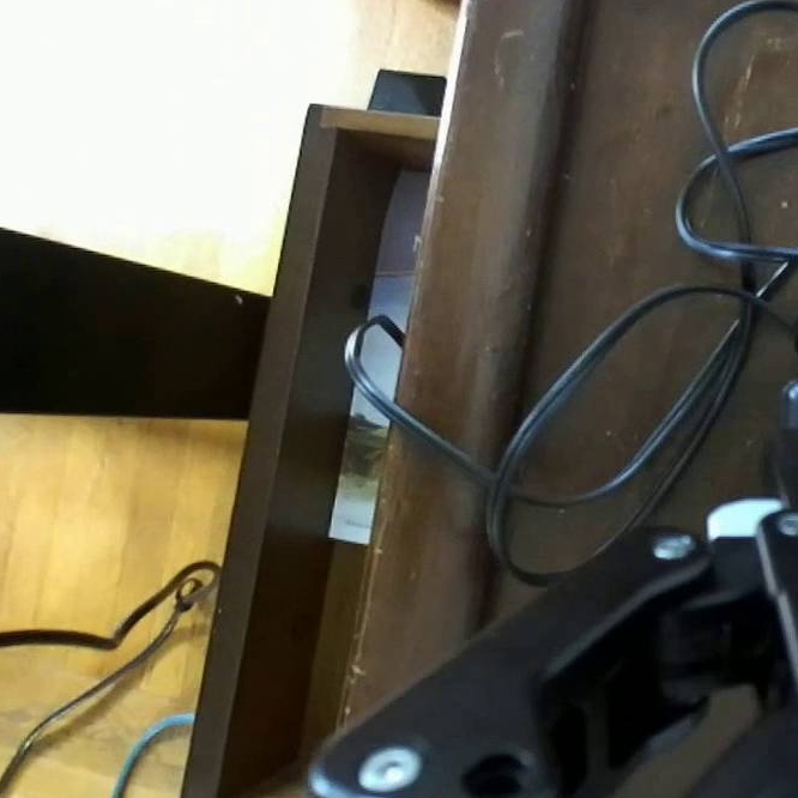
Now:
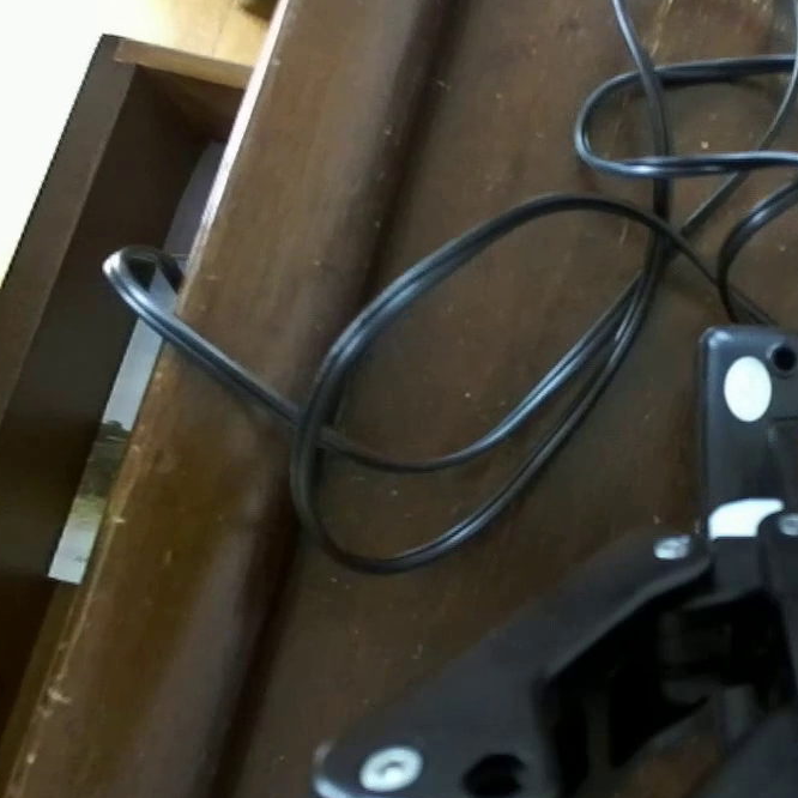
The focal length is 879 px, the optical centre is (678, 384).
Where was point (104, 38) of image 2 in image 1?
[311, 108]
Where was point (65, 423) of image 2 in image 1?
[325, 420]
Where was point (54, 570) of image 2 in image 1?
[332, 532]
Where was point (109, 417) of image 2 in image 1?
[355, 411]
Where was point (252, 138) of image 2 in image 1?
[430, 262]
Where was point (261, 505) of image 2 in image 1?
[472, 522]
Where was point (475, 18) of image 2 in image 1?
[588, 116]
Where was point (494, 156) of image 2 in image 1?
[613, 234]
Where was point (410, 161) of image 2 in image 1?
[549, 246]
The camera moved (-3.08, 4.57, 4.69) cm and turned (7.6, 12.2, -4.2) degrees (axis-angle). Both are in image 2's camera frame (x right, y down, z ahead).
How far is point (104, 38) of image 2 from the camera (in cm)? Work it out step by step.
Match in image 1: (311, 108)
Lens distortion: small
Without the rotation = (311, 108) rotated by (-7.6, -12.2, 4.2) degrees = (105, 172)
Parallax in y = 172 - 38 = 134 px
Pixels from centre = 172 - 384 = -212 px
Depth = (focal length * move down - pixels from centre * move ahead) / parallax = (879 * 4.57 - (-212) * 4.69) / 134 = (4017.03 - (-994.28)) / 134 = 5011.31 / 134 = 37.4 cm
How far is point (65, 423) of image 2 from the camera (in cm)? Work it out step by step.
Match in image 1: (325, 420)
Lens distortion: small
Without the rotation = (325, 420) rotated by (-7.6, -12.2, 4.2) degrees = (70, 513)
Parallax in y = 513 - 423 = 90 px
Pixels from centre = 513 - 384 = 129 px
Depth = (focal length * move down - pixels from centre * move ahead) / parallax = (879 * 4.57 - 129 * 4.69) / 90 = (4017.03 - 605.01) / 90 = 3412.02 / 90 = 37.9 cm
